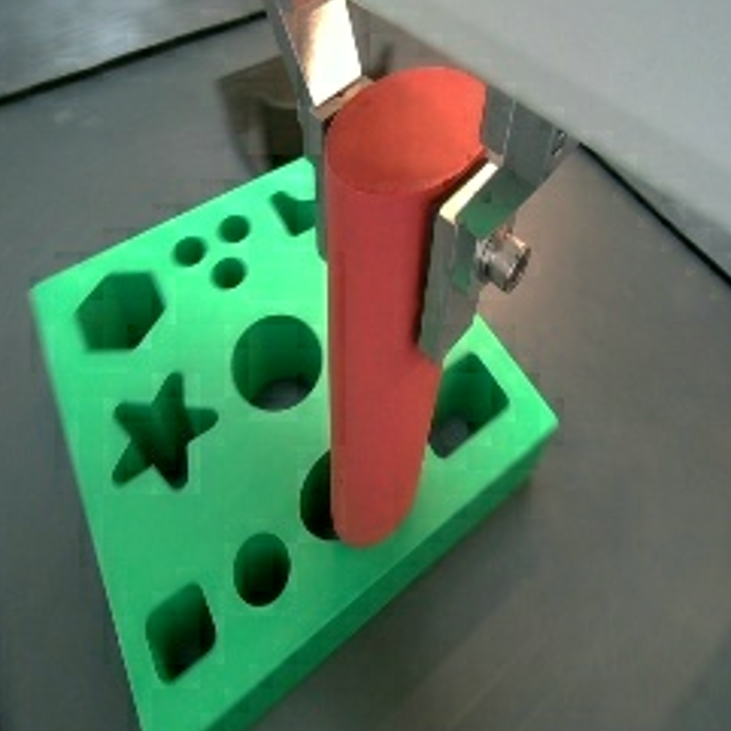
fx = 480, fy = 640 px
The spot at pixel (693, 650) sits 0.260 m from the camera.
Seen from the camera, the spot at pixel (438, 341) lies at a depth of 0.134 m.
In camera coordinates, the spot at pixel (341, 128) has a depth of 0.124 m.
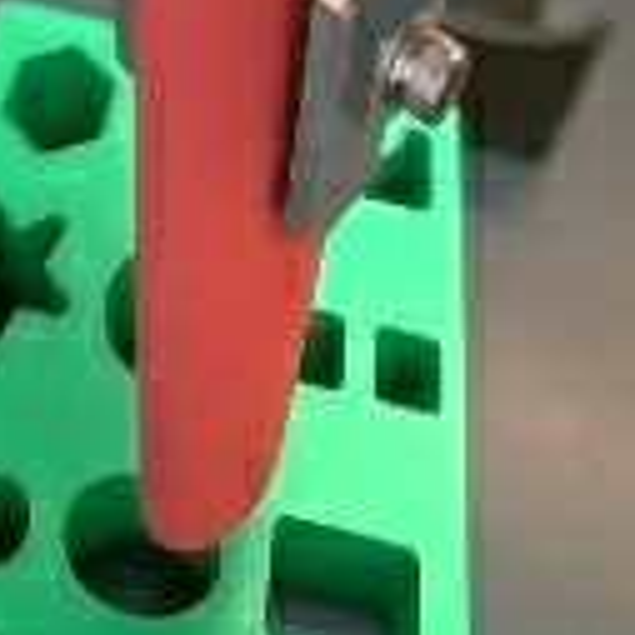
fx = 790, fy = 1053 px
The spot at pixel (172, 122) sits 0.132 m from the camera.
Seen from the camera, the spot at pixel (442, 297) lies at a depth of 0.340 m.
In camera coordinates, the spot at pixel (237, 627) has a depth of 0.267 m.
